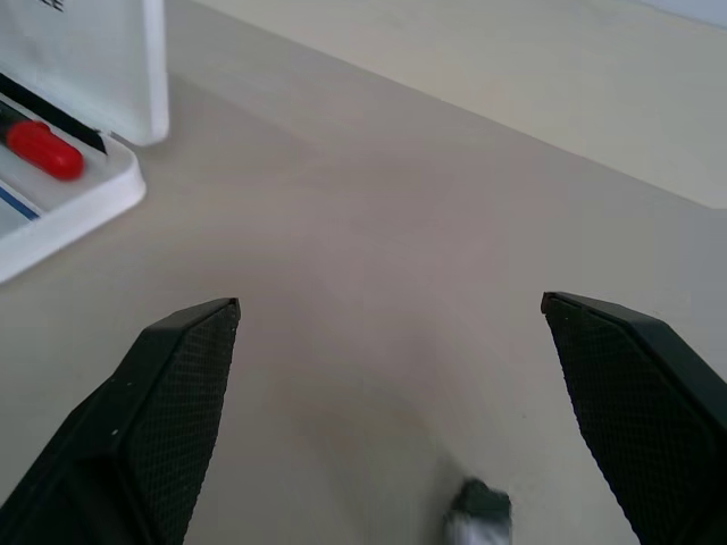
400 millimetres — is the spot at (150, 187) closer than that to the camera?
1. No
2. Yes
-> 2.
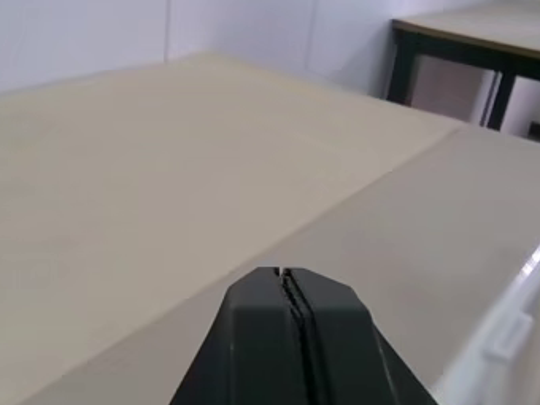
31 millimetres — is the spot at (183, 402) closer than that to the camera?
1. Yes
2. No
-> 2.
